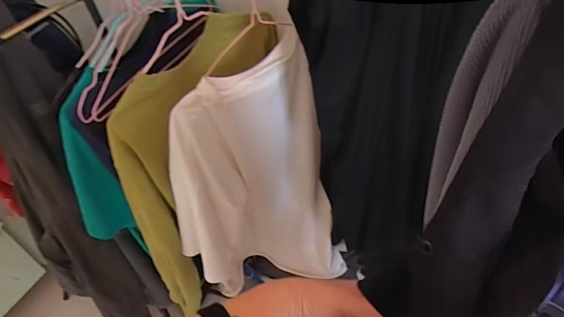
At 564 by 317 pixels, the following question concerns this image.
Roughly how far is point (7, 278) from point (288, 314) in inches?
55.23

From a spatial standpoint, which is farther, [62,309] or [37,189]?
[62,309]

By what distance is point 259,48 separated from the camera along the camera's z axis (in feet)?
2.831

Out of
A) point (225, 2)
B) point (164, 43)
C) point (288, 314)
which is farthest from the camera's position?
point (225, 2)

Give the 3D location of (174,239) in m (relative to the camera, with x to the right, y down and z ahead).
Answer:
(-0.249, 0.189, 0.884)

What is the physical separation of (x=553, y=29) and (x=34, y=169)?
1.044 metres

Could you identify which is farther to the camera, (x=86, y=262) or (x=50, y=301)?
(x=50, y=301)

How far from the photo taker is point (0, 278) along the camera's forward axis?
1321 mm

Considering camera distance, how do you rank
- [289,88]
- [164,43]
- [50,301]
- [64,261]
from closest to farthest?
[164,43] < [289,88] < [64,261] < [50,301]

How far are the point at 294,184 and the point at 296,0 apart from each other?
18.92 inches

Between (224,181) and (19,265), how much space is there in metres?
1.070

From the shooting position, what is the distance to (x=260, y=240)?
1.089 m

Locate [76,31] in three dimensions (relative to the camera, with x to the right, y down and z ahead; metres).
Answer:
(-0.519, -0.321, 0.958)

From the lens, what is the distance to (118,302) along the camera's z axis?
1201 millimetres

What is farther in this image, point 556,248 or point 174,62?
point 174,62

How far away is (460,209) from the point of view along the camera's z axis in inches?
7.81

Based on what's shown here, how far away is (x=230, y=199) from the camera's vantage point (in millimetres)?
796

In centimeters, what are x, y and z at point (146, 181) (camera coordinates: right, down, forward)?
(-27.2, 4.6, 76.4)

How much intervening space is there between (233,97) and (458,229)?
54.1 cm

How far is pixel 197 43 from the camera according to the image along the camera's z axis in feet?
2.403

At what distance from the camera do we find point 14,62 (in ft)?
2.565

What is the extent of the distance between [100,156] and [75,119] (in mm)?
83

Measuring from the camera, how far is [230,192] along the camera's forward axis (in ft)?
2.595
